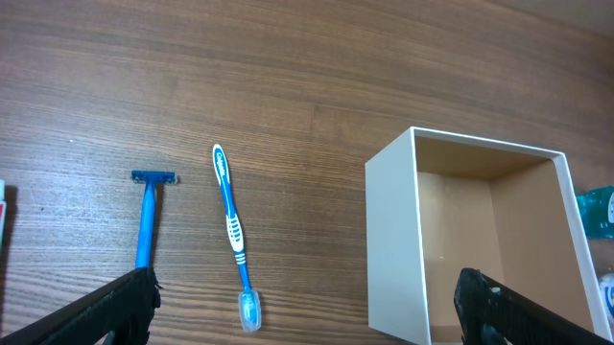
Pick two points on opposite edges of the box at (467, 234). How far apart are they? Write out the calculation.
Physical size ≈ 20.8 cm
Edge pixels: (367, 236), (582, 232)
Size in the image = √((582 - 367)² + (236 - 232)²) = 215 px
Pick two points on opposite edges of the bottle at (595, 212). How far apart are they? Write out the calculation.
Physical size ≈ 6.6 cm
Edge pixels: (595, 190), (595, 238)
Size in the image = 238 - 190 = 48 px
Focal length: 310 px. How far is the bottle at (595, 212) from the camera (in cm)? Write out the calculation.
Distance = focal length · physical size / size in the image = 310 · 6.6 / 48 = 42.6 cm
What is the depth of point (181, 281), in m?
0.29
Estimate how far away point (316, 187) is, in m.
0.35
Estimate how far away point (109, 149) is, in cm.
31.3
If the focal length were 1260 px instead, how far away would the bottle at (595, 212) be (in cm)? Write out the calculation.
Distance = focal length · physical size / size in the image = 1260 · 6.6 / 48 = 173.2 cm
